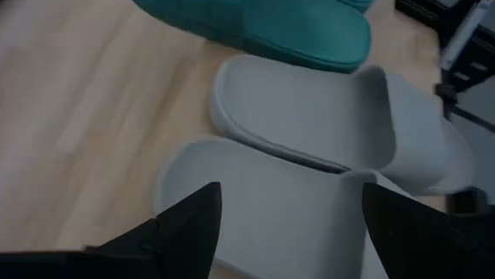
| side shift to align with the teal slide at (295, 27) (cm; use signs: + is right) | 1.6 |
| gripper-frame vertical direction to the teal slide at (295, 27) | up |
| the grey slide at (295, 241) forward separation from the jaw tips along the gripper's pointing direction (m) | 0.066 |
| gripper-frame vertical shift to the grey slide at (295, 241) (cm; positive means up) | -7.2 |
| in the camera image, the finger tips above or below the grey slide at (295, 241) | above |
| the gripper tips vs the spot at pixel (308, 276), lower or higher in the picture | higher |
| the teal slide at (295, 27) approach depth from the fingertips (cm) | 19.5 |
